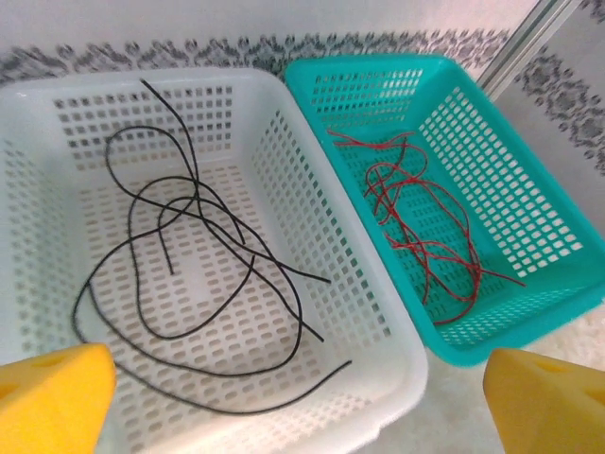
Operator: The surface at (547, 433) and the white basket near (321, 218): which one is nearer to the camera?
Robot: surface at (547, 433)
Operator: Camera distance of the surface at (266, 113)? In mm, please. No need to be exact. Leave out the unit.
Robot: 396
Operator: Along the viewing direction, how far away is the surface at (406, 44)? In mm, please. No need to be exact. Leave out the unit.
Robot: 532
